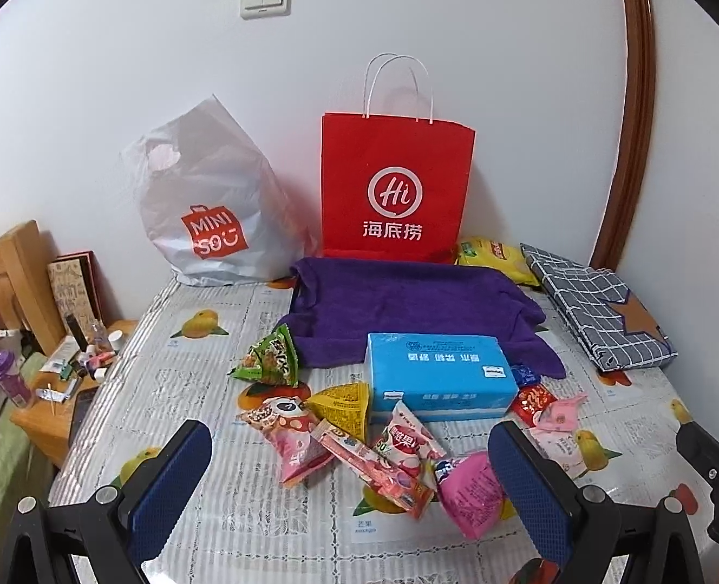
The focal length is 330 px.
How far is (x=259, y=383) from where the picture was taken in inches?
14.33

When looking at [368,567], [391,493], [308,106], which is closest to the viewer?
[368,567]

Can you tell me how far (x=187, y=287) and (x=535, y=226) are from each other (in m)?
0.728

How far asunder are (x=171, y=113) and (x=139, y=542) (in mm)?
687

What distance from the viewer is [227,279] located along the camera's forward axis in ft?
1.747

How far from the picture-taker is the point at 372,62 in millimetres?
492

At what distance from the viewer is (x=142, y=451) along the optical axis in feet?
0.866

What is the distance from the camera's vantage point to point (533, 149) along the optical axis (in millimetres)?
582

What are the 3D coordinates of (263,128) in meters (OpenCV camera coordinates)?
(-0.172, -0.306, 0.543)

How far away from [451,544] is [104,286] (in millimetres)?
905

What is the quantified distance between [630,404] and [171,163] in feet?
2.360

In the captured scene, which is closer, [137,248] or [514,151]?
[514,151]

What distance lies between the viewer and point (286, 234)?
523mm

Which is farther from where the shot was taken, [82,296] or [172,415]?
[82,296]

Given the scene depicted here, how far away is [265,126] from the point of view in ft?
1.780

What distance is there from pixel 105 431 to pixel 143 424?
0.175 feet

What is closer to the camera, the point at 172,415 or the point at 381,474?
the point at 381,474

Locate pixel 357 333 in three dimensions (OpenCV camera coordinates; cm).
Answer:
(-0.3, 5.6, 44.2)

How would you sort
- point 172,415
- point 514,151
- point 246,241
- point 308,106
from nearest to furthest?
point 172,415, point 246,241, point 308,106, point 514,151

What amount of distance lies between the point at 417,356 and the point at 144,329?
39.7 cm

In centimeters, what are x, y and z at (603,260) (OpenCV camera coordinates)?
(61.6, -9.8, 67.5)

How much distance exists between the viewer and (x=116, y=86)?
444 mm

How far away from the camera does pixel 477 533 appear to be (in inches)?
7.29
